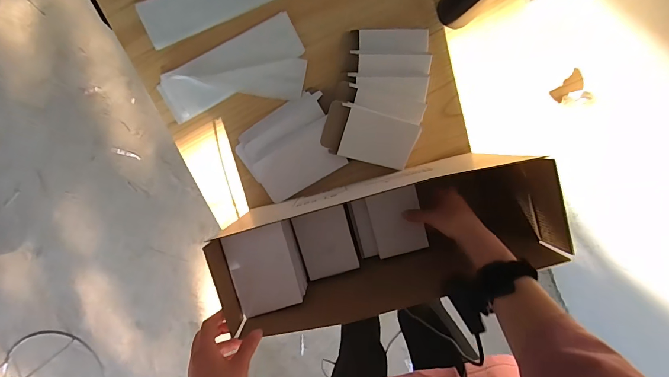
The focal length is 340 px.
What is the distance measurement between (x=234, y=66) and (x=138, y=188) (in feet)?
2.533

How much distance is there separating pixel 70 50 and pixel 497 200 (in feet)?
4.631

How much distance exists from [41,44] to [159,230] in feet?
2.435

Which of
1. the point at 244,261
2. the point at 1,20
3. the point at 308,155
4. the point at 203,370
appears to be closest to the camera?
the point at 203,370

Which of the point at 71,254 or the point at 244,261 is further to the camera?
the point at 71,254

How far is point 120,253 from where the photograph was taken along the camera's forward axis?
1201mm

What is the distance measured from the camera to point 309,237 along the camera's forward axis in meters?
0.563

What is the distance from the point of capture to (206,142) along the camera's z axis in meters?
0.653

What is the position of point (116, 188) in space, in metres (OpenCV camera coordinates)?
(-0.749, -0.001, 1.176)

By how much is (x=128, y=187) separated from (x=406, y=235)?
1.034 meters

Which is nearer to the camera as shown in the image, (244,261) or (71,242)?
(244,261)

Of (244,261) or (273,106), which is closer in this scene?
(244,261)

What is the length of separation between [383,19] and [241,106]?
12.26 inches

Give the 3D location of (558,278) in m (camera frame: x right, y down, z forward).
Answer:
(0.820, 0.330, 1.250)

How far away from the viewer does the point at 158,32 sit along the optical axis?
62.7 centimetres

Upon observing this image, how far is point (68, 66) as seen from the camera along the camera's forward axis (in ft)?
3.851

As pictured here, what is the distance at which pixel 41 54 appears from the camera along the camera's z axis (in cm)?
116.9

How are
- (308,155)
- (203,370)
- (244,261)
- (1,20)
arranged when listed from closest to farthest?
(203,370)
(244,261)
(308,155)
(1,20)

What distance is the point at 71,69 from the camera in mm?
1172

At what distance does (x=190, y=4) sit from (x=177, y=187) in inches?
29.12

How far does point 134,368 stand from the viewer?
4.264 feet

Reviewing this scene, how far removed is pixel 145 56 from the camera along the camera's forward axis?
63.1cm

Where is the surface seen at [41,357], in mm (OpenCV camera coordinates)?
(-1095, 630, 1278)
